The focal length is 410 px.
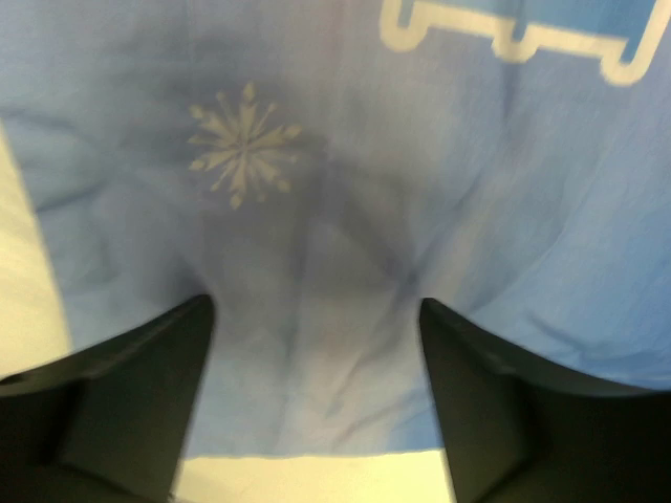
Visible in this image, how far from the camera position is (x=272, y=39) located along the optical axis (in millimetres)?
105

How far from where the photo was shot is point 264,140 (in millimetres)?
119

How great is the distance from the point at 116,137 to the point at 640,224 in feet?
0.59

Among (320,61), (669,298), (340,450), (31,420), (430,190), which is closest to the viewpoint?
(31,420)

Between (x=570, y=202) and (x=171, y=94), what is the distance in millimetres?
133

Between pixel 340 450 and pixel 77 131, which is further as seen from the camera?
pixel 340 450

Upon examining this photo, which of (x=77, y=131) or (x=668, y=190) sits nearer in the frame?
(x=77, y=131)

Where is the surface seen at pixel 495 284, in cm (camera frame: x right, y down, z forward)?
(6.3, 1.0, 15.8)

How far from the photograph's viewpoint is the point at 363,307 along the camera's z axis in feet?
0.52

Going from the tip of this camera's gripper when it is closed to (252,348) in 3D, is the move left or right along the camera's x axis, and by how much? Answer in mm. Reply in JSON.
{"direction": "left", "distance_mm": 26}

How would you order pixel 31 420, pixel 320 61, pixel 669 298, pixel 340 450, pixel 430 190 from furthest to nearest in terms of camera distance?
pixel 340 450, pixel 669 298, pixel 430 190, pixel 320 61, pixel 31 420

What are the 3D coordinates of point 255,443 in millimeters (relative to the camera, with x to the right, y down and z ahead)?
(-37, 90, 198)

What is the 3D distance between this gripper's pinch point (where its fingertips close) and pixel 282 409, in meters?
0.07

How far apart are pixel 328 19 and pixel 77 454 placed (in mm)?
110

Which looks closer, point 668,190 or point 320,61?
point 320,61

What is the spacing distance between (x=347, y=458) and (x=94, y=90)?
200 millimetres

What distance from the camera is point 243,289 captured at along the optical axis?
14.6 cm

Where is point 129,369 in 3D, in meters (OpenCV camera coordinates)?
(-0.044, 0.024, 0.088)

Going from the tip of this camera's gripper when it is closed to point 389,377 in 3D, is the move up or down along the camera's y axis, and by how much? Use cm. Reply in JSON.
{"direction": "down", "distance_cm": 3.6}

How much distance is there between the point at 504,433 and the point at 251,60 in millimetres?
106

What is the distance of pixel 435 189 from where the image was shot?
133 millimetres

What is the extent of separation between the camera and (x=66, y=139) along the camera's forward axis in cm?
11.3

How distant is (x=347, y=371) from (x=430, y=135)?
0.10 metres

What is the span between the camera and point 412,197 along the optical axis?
0.440 feet

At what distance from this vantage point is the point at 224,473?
0.21m

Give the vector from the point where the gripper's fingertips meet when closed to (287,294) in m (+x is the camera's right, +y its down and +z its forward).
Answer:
(-0.010, -0.003, 0.000)

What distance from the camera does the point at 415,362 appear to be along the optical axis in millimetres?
177
